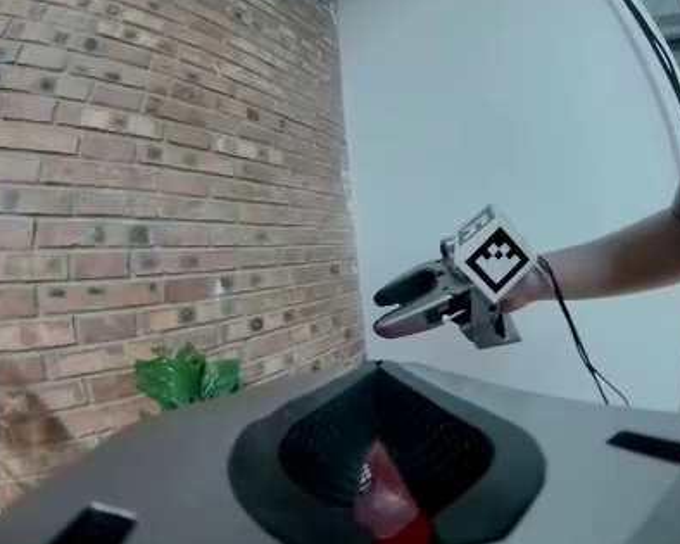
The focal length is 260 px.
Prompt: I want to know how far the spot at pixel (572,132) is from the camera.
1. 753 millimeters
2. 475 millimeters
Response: 2

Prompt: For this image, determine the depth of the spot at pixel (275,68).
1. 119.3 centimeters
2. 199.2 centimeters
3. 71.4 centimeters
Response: 3

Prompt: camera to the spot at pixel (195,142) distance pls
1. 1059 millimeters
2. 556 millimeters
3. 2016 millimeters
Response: 2

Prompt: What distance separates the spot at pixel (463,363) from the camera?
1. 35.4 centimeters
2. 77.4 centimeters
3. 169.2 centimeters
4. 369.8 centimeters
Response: 2

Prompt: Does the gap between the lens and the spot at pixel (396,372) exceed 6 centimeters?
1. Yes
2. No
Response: 1

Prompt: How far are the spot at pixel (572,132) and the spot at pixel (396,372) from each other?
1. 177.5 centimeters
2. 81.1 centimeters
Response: 2

